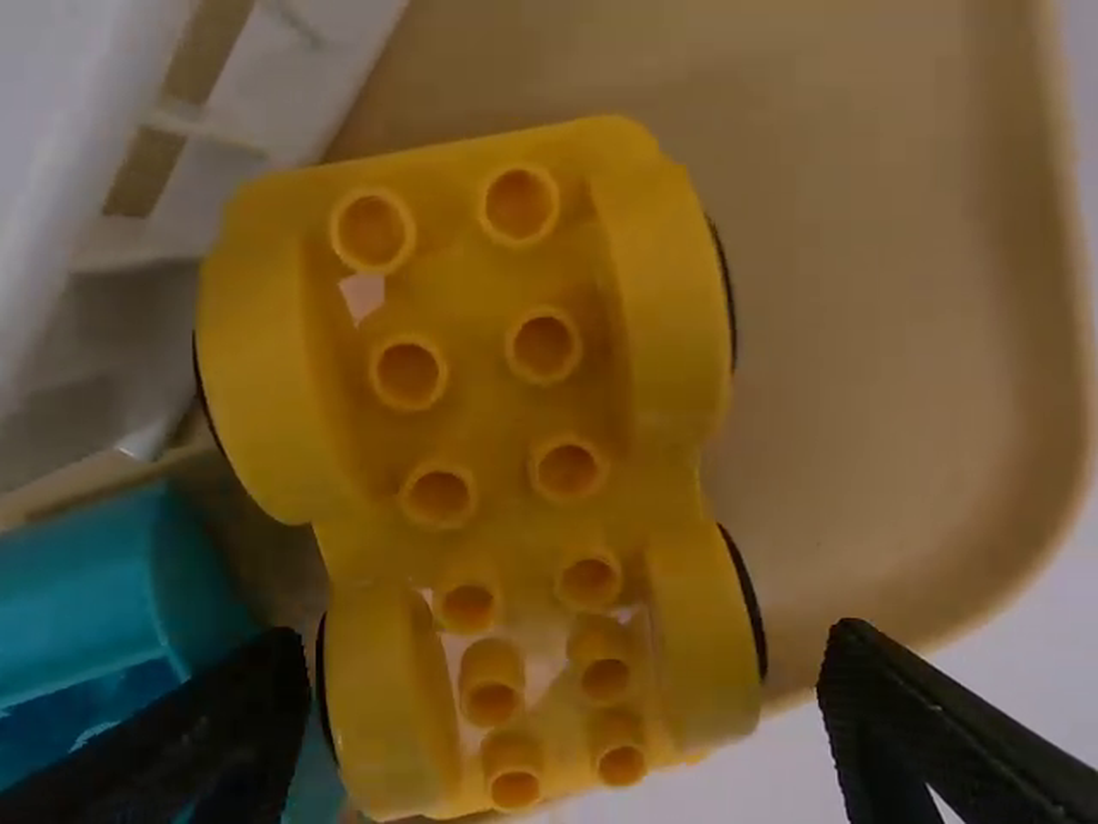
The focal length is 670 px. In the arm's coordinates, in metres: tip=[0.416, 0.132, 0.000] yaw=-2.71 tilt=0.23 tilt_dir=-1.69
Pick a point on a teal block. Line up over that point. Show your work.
Teal block: pixel (103, 586)
Spot straight below the gripper: (567, 661)
Gap right in the picture ≈ -0.060 m
Gap up in the picture ≈ 0.015 m
Picture right, in the arm's axes = (cos(yaw), sin(yaw)) = (cos(-2.71), sin(-2.71)) = (-0.908, -0.418)
Picture up, in the arm's axes = (-sin(yaw), cos(yaw)) = (0.418, -0.908)
Move = gap right × picture right + gap up × picture up = -0.060 × (-0.908, -0.418) + 0.015 × (0.418, -0.908) = (0.061, 0.011) m
Goal = tip + move = (0.416, 0.132) + (0.061, 0.011) = (0.477, 0.143) m
Length of the move = √(0.061² + 0.011²) = 0.062 m
Lined up before moving (within 0.02 m)? 0.062 ≥ 0.02, so no
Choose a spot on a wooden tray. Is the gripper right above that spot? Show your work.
Wooden tray: pixel (875, 258)
Spot straight below the gripper: (567, 661)
Gap right in the picture ≈ 0.051 m
Gap up in the picture ≈ 0.054 m
Picture right, in the arm's axes = (cos(yaw), sin(yaw)) = (cos(-2.71), sin(-2.71)) = (-0.908, -0.418)
Picture up, in the arm's axes = (-sin(yaw), cos(yaw)) = (0.418, -0.908)
Move = gap right × picture right + gap up × picture up = 0.051 × (-0.908, -0.418) + 0.054 × (0.418, -0.908) = (-0.024, -0.070) m
Goal = tip + move = (0.416, 0.132) + (-0.024, -0.070) = (0.392, 0.062) m
Length of the move = √((-0.024)² + (-0.070)²) = 0.074 m
Lined up (within 0.02 m)? 0.074 ≥ 0.02, so no
